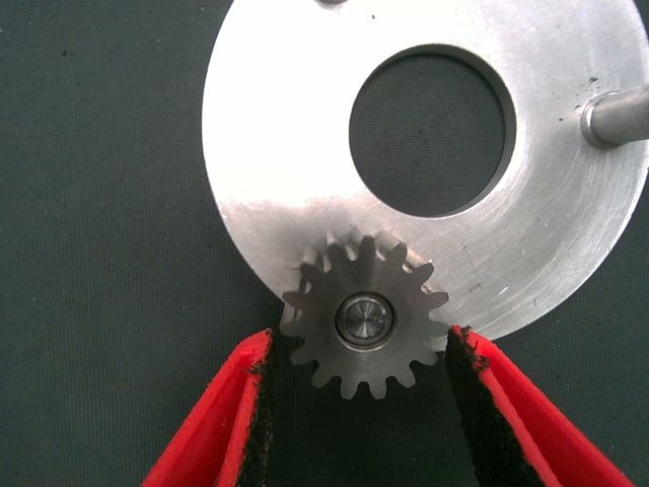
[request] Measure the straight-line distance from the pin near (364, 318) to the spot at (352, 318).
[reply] approx. 0.3 cm
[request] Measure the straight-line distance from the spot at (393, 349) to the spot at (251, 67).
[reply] approx. 8.7 cm
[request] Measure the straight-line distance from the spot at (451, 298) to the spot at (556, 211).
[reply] approx. 4.2 cm
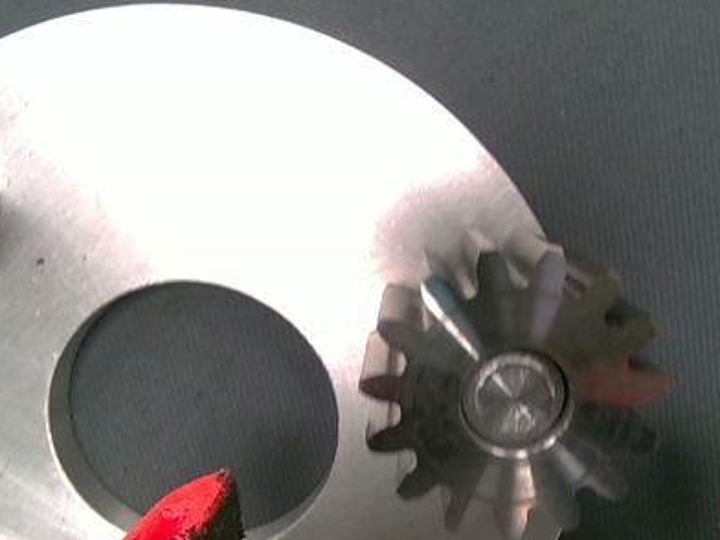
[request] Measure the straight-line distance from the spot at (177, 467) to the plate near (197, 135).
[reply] approx. 6.1 cm
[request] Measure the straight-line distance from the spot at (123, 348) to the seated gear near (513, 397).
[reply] approx. 7.3 cm
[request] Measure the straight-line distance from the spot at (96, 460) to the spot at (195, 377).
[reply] approx. 2.5 cm
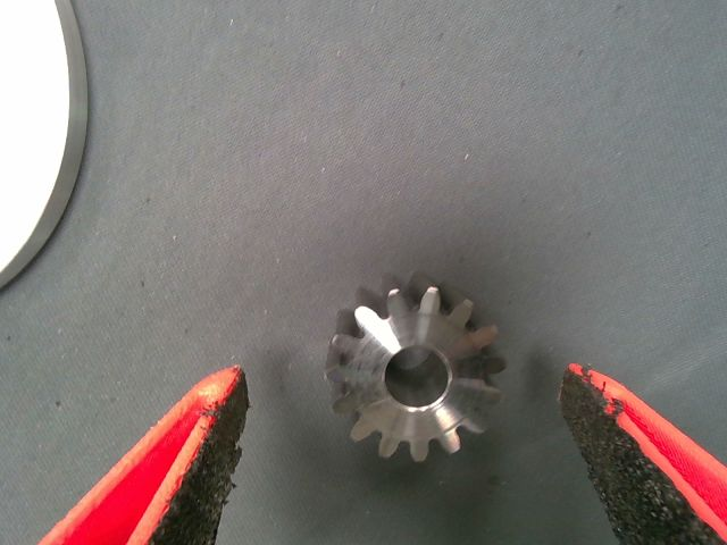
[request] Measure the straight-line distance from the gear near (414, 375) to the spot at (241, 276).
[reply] approx. 5.3 cm
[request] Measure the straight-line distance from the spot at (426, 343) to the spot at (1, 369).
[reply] approx. 11.9 cm
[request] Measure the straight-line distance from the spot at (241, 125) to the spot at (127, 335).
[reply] approx. 6.6 cm
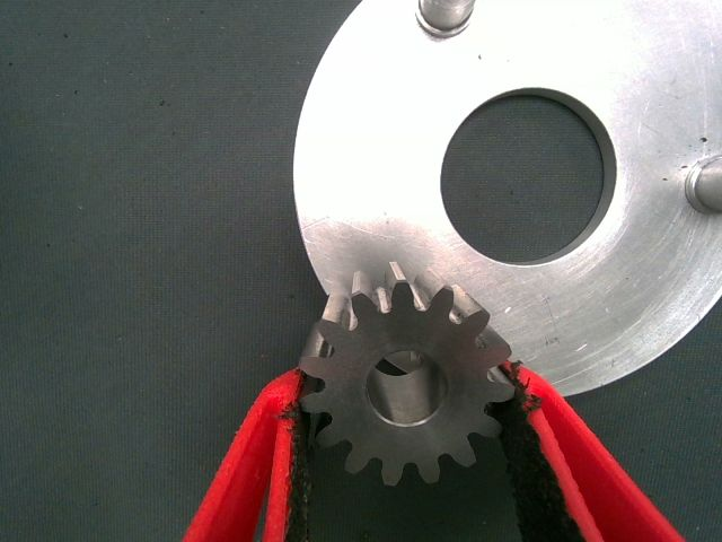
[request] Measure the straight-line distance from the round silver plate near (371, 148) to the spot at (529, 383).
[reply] approx. 7.8 cm
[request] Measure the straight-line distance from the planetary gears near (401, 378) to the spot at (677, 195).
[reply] approx. 9.8 cm
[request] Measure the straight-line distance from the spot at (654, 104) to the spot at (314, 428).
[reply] approx. 12.6 cm
